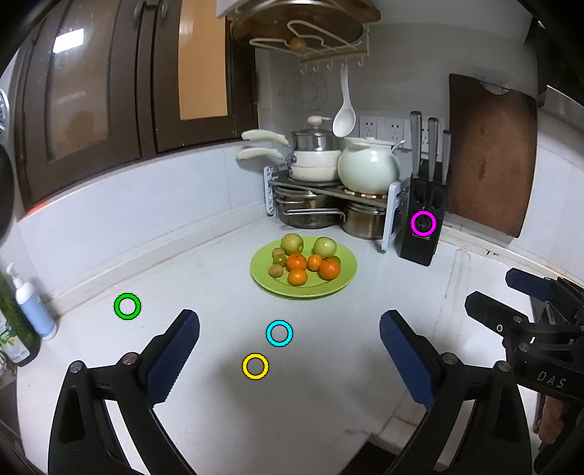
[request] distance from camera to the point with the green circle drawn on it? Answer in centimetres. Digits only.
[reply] 36.7
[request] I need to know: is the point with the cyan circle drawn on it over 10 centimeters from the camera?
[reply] Yes.
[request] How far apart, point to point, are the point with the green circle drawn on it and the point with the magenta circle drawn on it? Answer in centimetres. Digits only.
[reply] 66.2
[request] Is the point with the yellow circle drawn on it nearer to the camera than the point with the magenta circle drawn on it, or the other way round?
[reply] point with the yellow circle drawn on it
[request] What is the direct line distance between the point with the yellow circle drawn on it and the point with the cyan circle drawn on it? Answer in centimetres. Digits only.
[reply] 6.8
